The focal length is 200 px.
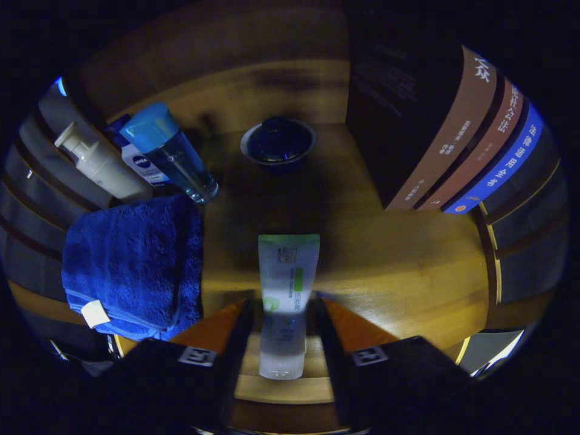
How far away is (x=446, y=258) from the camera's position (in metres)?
0.15

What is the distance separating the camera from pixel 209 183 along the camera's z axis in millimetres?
185

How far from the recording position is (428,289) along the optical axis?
0.14 meters

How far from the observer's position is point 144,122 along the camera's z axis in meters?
0.09

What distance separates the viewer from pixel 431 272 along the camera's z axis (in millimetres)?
144

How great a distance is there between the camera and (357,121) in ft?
0.67
